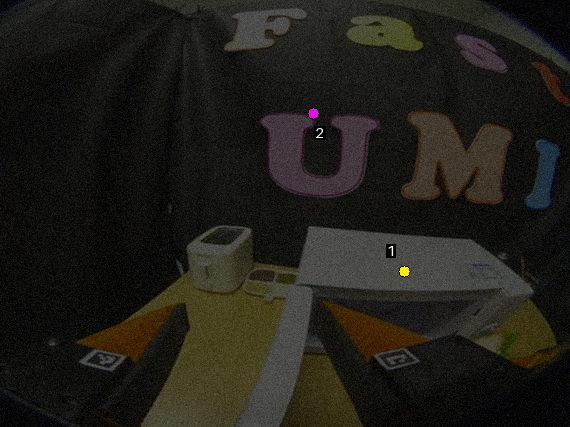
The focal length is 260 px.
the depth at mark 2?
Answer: 65.4 centimeters
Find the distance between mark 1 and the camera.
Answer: 34.2 centimeters
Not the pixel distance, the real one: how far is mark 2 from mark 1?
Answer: 52.0 centimeters
